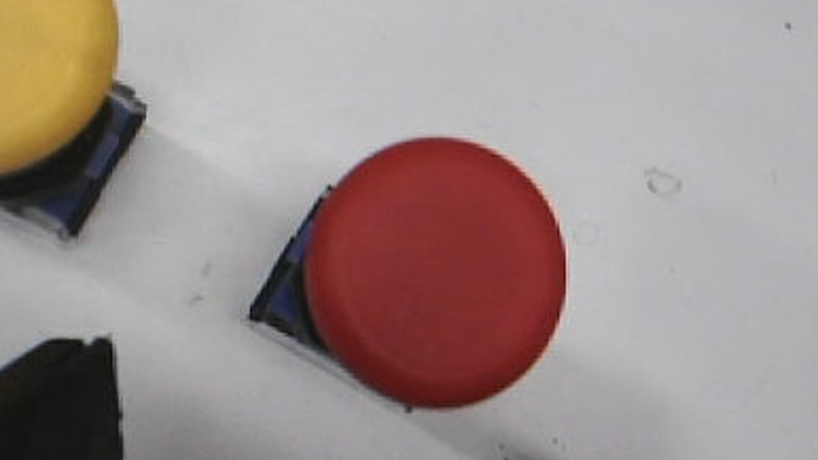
[request] 2 inches: is the red button wider than that? Reply YES or NO.
[reply] NO
[request] At what distance from the camera does the red button appear in inches? Just the number.
[reply] 5.8
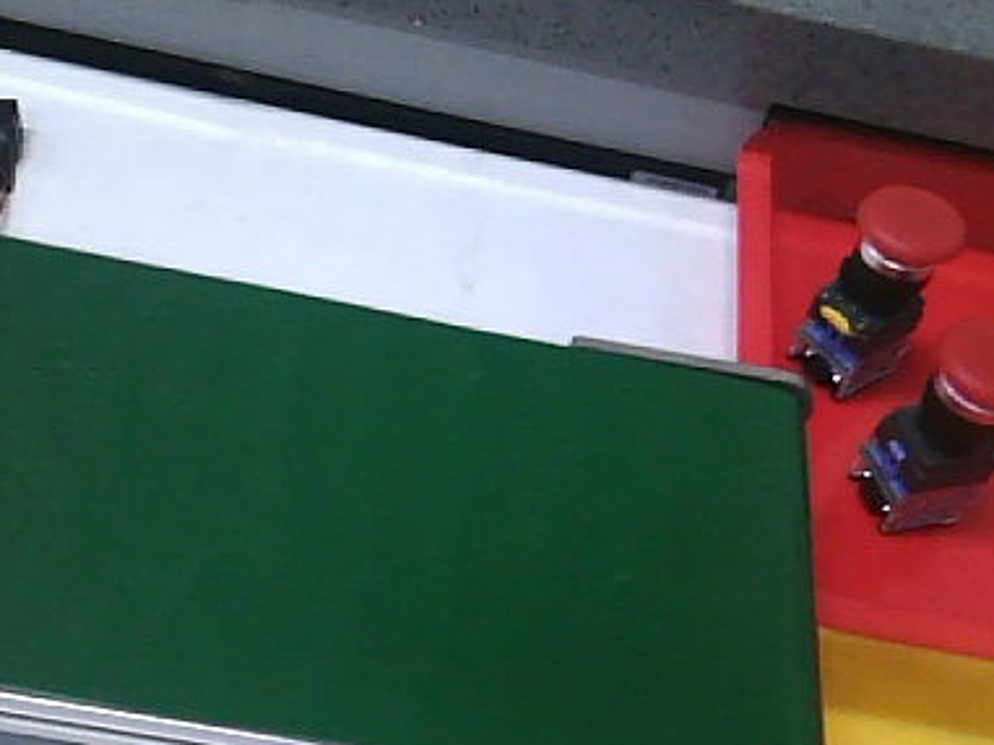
[request] At what distance from the camera does the red button located at (912, 222) appear in inches? Just the number.
[reply] 17.5
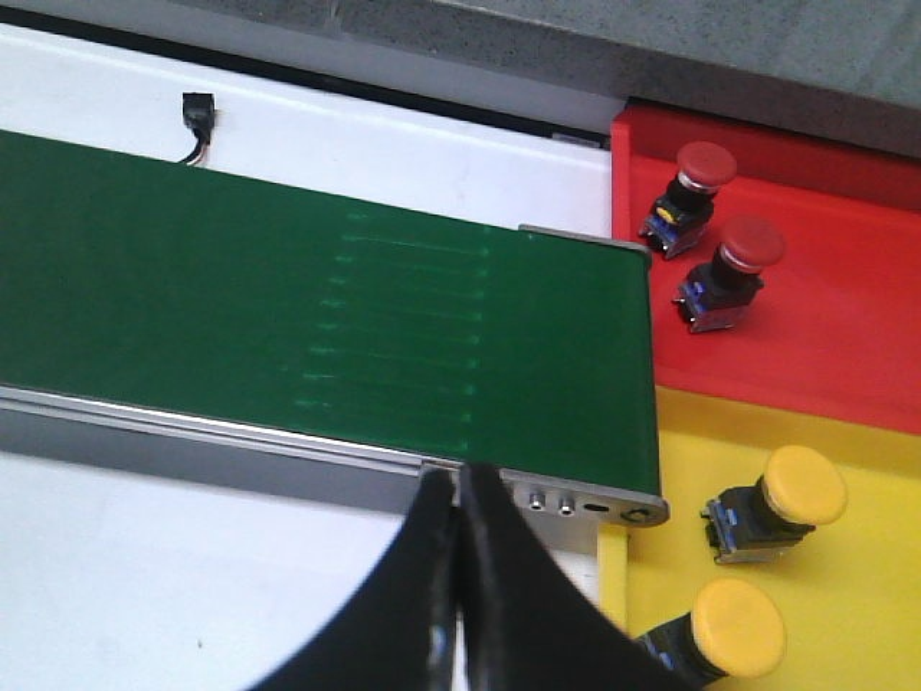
[request] At what distance from the camera does the red button located at (705, 161) appear in inches? Just the number.
[reply] 17.5
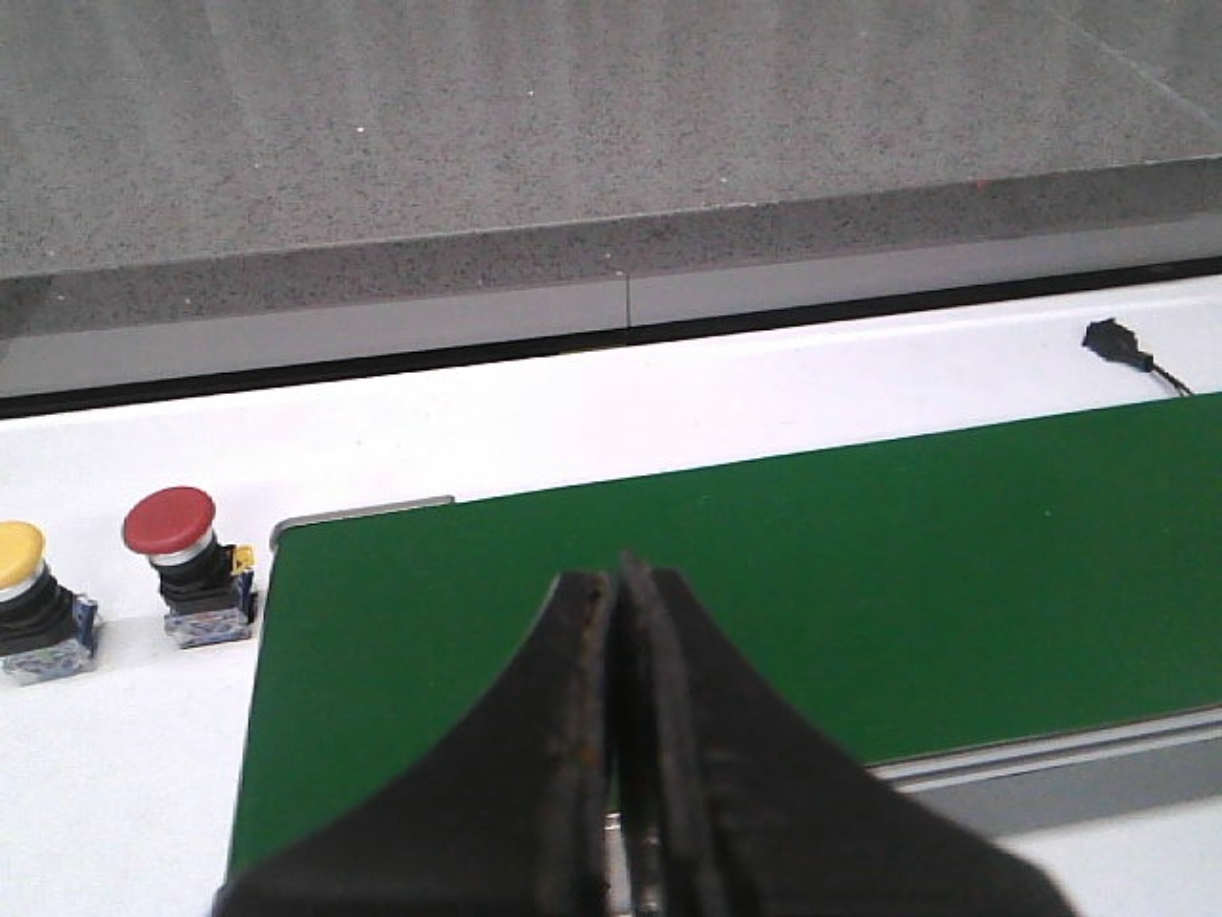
[request] At what distance from the camera does the red button located at (172, 516) appear in inches? Just the number.
[reply] 16.1
